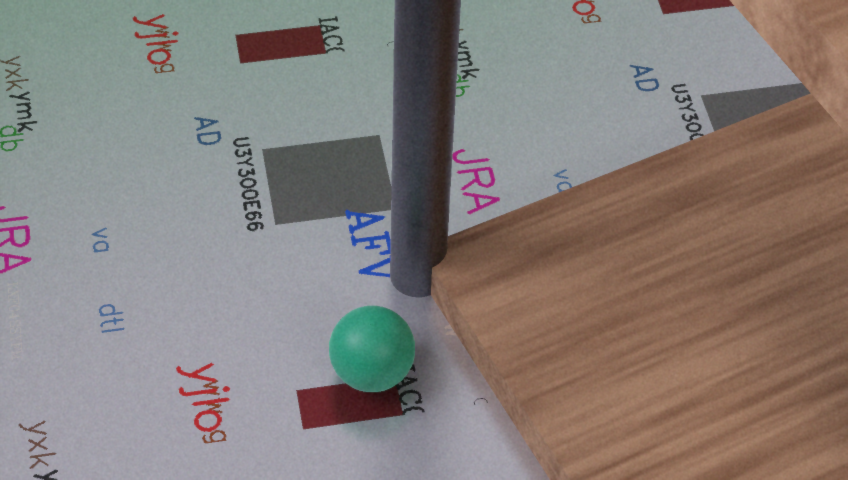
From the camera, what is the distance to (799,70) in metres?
0.379

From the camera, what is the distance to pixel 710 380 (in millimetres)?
621

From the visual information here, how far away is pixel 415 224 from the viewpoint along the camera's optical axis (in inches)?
24.69

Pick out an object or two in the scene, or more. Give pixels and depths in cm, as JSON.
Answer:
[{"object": "ball", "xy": [372, 348], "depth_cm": 61.2}]

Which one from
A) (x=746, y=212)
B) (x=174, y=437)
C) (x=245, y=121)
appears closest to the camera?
(x=174, y=437)

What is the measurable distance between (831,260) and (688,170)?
63mm

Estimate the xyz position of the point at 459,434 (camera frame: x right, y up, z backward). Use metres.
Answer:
(0.012, -0.066, -0.624)

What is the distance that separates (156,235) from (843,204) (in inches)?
9.92

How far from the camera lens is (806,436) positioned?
60.8 centimetres

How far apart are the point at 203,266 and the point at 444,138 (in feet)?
0.390

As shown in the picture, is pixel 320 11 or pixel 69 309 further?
pixel 320 11

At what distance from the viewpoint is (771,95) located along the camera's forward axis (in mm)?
726

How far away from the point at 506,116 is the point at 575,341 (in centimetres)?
12.1

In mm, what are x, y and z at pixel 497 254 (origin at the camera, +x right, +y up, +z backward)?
(26, -5, -652)

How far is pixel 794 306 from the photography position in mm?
641

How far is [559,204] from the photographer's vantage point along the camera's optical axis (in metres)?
0.667

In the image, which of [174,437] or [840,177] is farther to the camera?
[840,177]

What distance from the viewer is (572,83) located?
0.727 metres
